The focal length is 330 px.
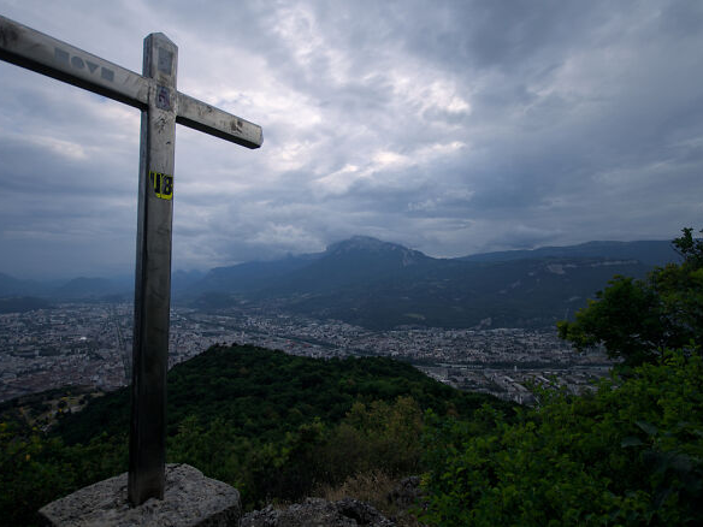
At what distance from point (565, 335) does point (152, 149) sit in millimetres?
8692

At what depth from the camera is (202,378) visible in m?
16.5

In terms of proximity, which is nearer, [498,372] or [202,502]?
[202,502]

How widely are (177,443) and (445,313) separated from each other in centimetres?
7762

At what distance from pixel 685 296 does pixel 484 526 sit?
5.44 metres

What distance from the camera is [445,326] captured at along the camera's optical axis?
221 ft

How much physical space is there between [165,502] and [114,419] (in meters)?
11.8

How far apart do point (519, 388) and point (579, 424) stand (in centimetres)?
2595

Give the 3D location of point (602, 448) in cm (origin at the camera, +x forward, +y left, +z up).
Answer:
(260, -200, -147)

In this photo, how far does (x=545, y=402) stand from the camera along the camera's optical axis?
3.13 m

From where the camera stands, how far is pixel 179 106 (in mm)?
2342

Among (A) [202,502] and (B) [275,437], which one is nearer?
(A) [202,502]

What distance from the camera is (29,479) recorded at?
3.58 m

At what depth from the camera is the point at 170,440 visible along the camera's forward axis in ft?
19.5

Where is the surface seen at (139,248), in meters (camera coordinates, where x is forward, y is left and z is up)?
(2.10, 1.32, 0.09)

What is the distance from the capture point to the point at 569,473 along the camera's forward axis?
7.60 feet

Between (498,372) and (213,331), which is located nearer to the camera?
(498,372)

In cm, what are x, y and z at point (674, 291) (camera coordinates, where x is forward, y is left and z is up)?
(587, -583, -52)

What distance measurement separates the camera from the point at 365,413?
8.36 metres

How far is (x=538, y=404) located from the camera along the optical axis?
3.27 m

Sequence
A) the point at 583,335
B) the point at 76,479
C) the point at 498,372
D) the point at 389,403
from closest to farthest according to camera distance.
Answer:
1. the point at 76,479
2. the point at 583,335
3. the point at 389,403
4. the point at 498,372

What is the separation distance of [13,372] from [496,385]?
111 feet

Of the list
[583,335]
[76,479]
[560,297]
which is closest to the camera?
[76,479]
